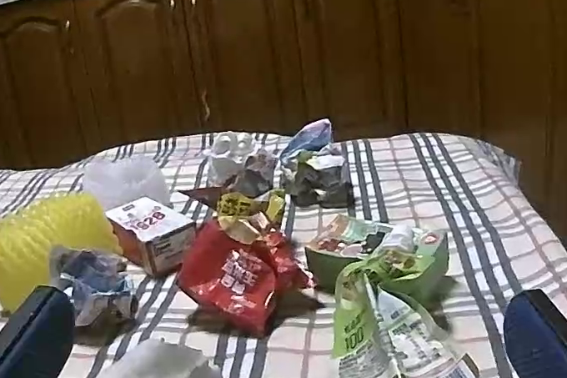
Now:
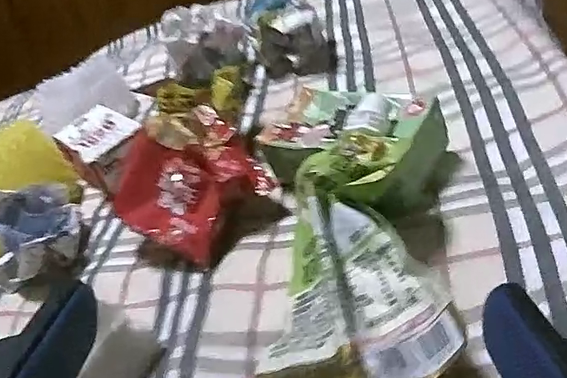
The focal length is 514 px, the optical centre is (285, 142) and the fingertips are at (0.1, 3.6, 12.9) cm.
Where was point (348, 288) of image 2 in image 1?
[392, 346]
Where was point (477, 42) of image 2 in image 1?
[470, 200]
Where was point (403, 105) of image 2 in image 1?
[421, 236]
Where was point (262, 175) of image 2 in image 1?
[307, 274]
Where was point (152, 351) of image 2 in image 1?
out of view
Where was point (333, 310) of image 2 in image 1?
[380, 360]
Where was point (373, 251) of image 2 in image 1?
[408, 325]
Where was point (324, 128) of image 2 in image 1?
[358, 246]
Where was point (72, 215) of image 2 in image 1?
[128, 281]
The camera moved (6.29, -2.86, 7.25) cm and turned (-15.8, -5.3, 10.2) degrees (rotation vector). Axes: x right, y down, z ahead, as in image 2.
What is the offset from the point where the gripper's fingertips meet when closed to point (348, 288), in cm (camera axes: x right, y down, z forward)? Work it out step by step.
In image 1: (392, 346)
Lens distortion: too large to triangulate
Depth by eye: about 16.2 cm
Right of the camera: about 2.0 cm
Down from the camera: about 4.8 cm
From the fingertips = (right, down, depth) - fingertips = (2.0, 4.8, 16.2) - (0.1, 3.6, 12.9) = (1.9, 1.2, 3.3) cm
Between the fingers? no
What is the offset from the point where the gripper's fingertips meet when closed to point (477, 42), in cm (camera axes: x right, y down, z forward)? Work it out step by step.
In image 1: (470, 200)
Lens distortion: large, but it mostly cancels out here
With the camera's turn undone = (470, 200) rotated by (15.8, 5.3, -10.2) degrees = (524, 17)
Parallax in x = 524 - 477 = 47 px
Pixels from centre = 524 - 285 = 239 px
Depth = (focal length * move right - pixels from centre * move ahead) / parallax = (514 * 6.29 - 239 * 7.25) / 47 = (3233.06 - 1732.75) / 47 = 1500.31 / 47 = 31.9 cm
Right of the camera: about 12.7 cm
Down from the camera: about -6.6 cm
From the fingertips = (right, down, depth) - fingertips = (12.7, -6.6, 31.9) - (0.1, 3.6, 12.9) = (12.6, -10.2, 19.0) cm
Between the fingers? no
